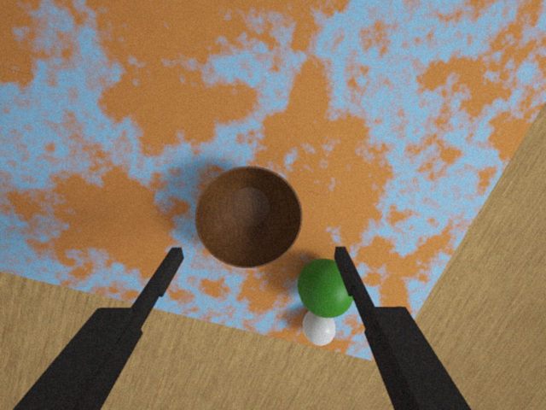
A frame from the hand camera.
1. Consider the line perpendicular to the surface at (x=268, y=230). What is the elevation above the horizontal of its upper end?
40 degrees
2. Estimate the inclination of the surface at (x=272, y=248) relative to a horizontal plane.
72 degrees
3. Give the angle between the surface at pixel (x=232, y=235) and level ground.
53 degrees
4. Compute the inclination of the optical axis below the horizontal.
75 degrees
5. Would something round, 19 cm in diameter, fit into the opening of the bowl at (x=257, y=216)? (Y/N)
N
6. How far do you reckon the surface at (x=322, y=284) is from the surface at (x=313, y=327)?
8 cm
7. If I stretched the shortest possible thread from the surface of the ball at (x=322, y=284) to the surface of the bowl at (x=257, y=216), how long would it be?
5 cm
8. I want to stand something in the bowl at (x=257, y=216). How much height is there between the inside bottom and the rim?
5 cm
